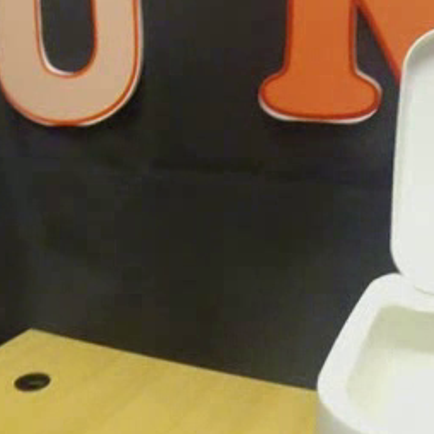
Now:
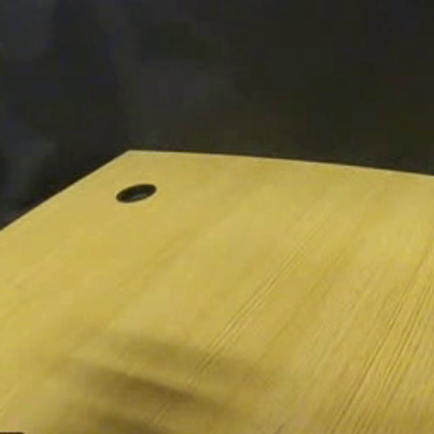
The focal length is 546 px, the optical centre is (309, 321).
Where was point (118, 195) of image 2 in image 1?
[17, 381]
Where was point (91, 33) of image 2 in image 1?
[4, 219]
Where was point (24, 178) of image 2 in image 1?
out of view
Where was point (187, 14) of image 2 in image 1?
[86, 217]
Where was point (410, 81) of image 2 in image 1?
[273, 300]
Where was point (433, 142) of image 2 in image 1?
[292, 354]
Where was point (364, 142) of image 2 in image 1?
[233, 351]
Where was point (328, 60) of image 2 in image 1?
[204, 276]
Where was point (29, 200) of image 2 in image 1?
out of view
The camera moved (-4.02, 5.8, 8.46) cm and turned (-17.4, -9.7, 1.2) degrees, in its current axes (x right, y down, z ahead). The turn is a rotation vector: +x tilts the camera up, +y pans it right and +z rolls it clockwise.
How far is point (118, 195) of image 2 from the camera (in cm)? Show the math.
In image 1: (17, 381)
Lens distortion: too large to triangulate
Depth ≈ 56.6 cm
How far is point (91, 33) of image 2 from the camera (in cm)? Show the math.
In image 1: (4, 219)
Lens distortion: too large to triangulate
Depth ≈ 55.8 cm
